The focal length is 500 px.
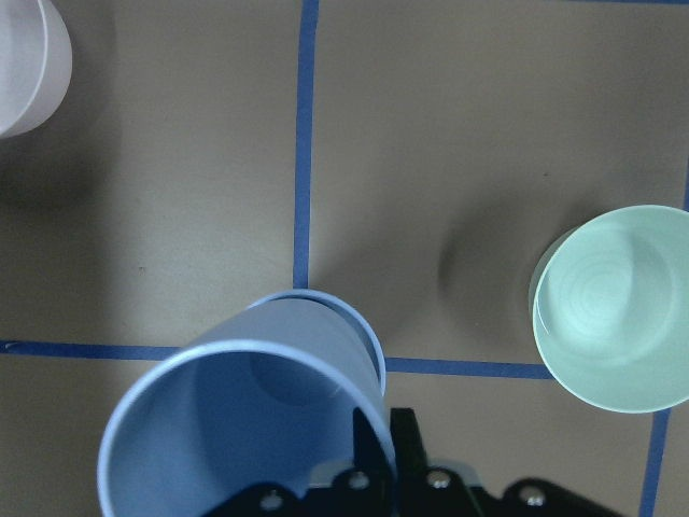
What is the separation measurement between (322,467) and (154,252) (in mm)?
241

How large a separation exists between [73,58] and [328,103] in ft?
0.53

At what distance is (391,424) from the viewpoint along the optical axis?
0.478ft

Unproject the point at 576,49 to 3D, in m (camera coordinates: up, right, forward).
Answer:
(0.128, 0.140, 0.303)

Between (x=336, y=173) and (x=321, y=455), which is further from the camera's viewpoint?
(x=336, y=173)

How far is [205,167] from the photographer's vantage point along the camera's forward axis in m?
0.32

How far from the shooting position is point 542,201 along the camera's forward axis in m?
0.32

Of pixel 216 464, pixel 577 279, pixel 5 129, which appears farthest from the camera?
pixel 577 279

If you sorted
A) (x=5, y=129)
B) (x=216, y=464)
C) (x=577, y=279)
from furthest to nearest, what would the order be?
(x=577, y=279)
(x=5, y=129)
(x=216, y=464)

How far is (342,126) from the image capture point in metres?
0.31

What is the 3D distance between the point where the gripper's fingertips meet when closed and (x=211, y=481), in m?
0.06

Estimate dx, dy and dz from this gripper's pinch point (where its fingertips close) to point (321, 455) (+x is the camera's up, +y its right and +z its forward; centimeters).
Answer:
(-2.0, -2.2, 4.0)

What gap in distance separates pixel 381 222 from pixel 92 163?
0.621 ft

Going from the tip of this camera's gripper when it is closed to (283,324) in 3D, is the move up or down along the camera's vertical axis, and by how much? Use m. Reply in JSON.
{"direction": "up", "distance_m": 0.037}

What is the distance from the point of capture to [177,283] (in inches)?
12.95

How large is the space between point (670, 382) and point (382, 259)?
0.609ft

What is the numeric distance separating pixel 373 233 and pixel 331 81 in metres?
0.10

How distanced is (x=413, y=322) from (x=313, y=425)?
5.01 inches

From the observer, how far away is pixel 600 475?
1.100 feet

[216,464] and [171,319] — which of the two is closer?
[216,464]

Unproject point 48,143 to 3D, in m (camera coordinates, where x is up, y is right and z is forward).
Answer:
(0.074, -0.190, 0.318)

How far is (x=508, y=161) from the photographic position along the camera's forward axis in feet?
1.03

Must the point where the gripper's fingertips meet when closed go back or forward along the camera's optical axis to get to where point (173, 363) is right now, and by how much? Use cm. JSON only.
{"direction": "back", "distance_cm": 3.0}

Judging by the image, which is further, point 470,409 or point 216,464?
point 470,409

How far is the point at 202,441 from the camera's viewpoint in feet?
0.60

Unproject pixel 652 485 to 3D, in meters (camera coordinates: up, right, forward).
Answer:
(-0.153, 0.209, 0.338)

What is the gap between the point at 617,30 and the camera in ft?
0.99
